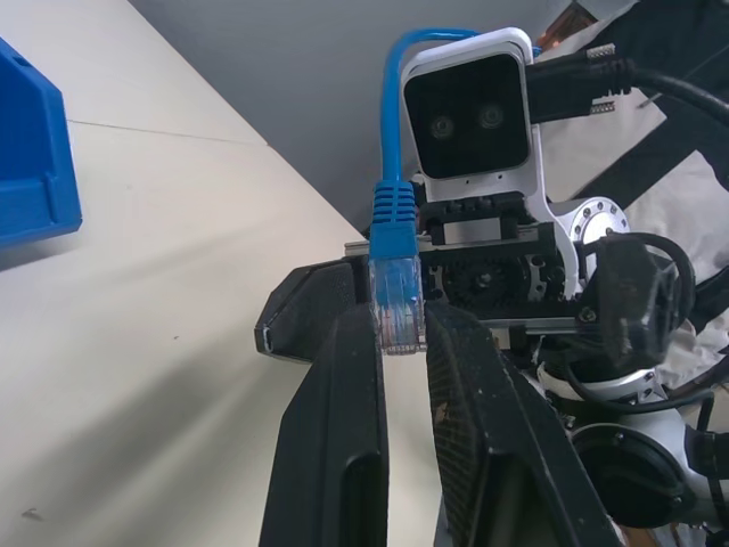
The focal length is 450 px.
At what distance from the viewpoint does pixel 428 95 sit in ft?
0.51

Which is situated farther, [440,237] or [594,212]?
[594,212]

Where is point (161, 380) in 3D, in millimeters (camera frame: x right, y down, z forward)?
(-108, 56, 237)

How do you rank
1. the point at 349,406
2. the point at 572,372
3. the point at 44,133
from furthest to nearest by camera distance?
the point at 572,372, the point at 44,133, the point at 349,406

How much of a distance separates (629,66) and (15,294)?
0.884 feet

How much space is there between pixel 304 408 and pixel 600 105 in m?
0.14

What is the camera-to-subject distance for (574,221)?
0.839 feet

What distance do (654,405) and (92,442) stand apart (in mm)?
297

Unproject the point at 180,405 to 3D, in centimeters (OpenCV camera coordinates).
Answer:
(-9.7, 6.8, 23.5)

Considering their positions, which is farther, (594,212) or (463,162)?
(594,212)

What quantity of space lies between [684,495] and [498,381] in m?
0.26

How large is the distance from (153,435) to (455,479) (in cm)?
18.9

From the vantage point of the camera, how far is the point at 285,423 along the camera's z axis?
0.214 ft

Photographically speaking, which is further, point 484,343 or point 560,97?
point 560,97

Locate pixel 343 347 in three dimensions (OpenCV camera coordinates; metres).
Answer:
(-0.004, 0.012, 0.076)

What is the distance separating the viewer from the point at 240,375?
0.932ft

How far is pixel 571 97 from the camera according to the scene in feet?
0.48

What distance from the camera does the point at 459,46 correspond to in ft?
0.47

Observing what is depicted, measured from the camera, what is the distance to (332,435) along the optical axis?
6.1 cm

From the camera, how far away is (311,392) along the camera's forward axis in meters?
0.07

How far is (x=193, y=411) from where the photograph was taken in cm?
23.9

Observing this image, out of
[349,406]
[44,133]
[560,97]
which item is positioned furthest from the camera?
[44,133]

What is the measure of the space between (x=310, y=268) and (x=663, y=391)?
26.1cm
